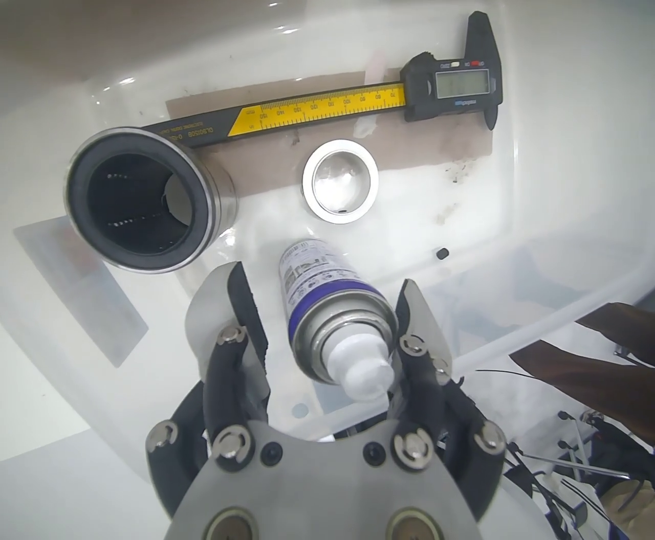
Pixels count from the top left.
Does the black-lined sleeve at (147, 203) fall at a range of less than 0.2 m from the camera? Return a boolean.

True

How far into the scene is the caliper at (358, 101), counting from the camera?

I'd say 0.142 m.

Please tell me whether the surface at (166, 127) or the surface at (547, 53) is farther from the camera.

Farther: the surface at (547, 53)

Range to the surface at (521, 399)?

About 1.487 m.

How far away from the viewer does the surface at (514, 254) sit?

I'd say 0.213 m.

